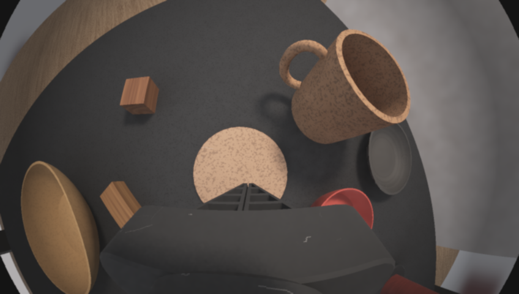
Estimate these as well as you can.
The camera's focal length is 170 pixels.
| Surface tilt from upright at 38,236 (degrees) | 23 |
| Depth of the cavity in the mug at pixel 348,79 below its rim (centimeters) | 10 |
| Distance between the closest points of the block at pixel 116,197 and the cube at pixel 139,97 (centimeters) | 8 |
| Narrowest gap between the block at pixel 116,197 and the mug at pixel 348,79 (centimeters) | 20 |
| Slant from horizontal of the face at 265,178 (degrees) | 0 |
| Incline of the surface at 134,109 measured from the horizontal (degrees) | 90 |
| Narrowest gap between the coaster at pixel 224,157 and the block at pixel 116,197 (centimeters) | 7 |
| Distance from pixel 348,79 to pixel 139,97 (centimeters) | 19 |
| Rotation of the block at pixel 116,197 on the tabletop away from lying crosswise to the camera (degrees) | 47 |
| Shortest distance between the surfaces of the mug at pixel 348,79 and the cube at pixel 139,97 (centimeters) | 14 |
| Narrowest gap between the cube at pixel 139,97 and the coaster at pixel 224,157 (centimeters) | 7 |
